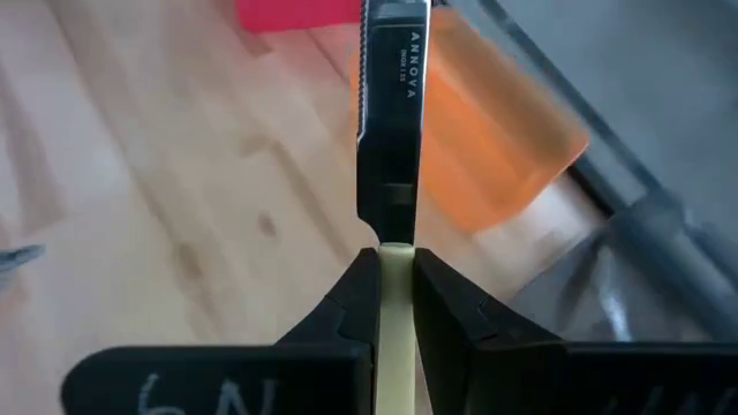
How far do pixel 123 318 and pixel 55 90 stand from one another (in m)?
0.221

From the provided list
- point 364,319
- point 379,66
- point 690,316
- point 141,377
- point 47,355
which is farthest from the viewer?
point 690,316

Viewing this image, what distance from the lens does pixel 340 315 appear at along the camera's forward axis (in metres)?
0.068

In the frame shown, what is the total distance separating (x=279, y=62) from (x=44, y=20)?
0.226 metres

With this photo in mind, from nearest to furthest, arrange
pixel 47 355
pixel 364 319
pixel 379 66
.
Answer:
pixel 364 319 → pixel 379 66 → pixel 47 355

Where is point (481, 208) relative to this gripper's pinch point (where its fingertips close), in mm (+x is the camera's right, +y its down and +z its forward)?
(96, -18, 241)

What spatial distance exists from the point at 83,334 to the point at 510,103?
401 millimetres

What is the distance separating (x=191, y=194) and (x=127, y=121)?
95 mm

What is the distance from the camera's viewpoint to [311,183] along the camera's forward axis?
336 millimetres

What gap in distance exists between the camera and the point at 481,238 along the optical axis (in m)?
0.341

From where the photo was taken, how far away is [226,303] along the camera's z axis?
289 millimetres

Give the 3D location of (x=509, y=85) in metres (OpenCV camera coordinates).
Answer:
(0.133, -0.113, 0.351)

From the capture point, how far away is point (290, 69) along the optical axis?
1.245 feet

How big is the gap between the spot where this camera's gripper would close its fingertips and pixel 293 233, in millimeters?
220

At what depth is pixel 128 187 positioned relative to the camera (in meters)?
0.312

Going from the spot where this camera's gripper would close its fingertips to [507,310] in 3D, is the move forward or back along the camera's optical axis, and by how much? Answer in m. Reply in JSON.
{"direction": "back", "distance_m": 0.038}

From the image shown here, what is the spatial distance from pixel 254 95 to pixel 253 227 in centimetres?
13.5

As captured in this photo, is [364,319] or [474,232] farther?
[474,232]

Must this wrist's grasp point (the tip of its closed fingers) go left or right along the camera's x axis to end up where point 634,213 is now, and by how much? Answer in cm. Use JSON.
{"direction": "right", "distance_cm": 20.6}

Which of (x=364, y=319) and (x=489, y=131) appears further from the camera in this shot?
(x=489, y=131)

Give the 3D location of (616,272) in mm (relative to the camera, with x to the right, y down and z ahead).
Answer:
(224, 59, 335)

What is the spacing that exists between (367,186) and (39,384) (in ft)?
0.973

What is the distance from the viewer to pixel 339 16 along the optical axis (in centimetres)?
40.1

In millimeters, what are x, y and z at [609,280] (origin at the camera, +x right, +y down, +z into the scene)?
(210, 64, 324)

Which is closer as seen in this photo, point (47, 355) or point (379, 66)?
point (379, 66)

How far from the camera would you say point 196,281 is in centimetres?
29.2

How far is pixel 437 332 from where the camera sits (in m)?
0.082
